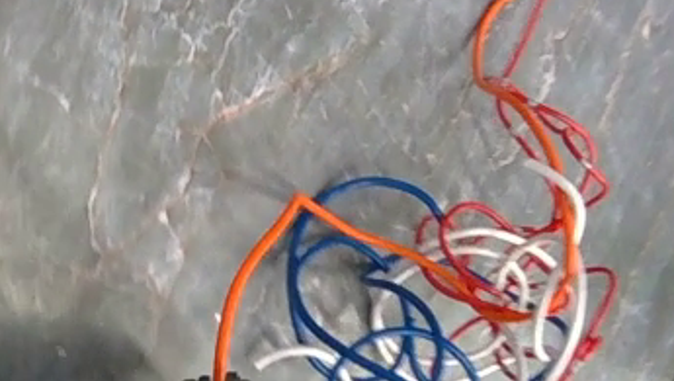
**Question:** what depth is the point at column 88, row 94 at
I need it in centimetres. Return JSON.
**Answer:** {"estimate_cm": 13.4}

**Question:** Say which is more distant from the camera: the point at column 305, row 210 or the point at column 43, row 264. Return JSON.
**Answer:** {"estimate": "point at column 305, row 210"}

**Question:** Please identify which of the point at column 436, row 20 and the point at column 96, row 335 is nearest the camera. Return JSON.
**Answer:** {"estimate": "point at column 96, row 335"}

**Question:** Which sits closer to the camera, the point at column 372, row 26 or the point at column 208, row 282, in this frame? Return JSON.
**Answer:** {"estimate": "point at column 208, row 282"}

